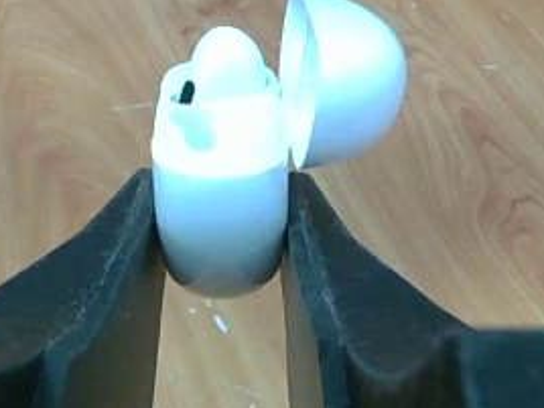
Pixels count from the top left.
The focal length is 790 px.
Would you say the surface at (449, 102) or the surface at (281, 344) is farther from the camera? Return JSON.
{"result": "surface at (449, 102)"}
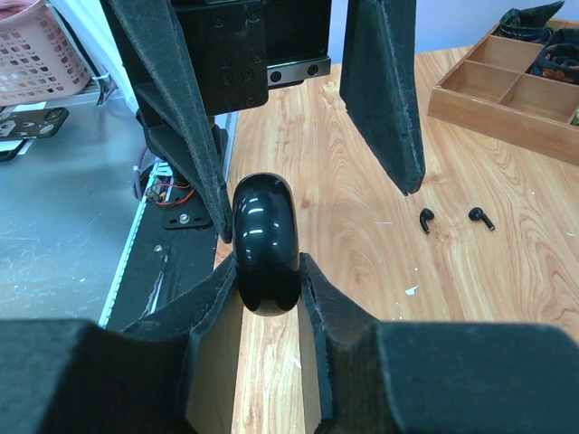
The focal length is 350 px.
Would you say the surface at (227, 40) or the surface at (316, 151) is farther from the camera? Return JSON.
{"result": "surface at (316, 151)"}
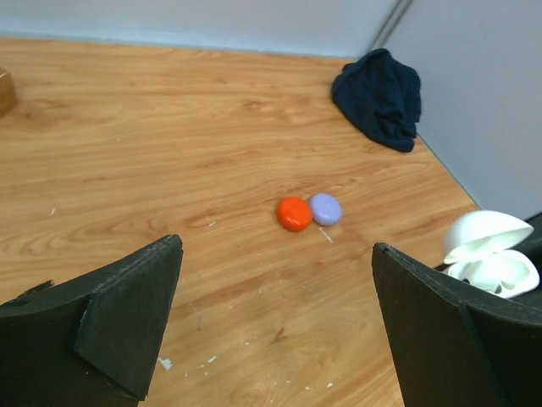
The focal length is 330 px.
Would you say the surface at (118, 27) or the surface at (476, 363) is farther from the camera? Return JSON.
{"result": "surface at (118, 27)"}
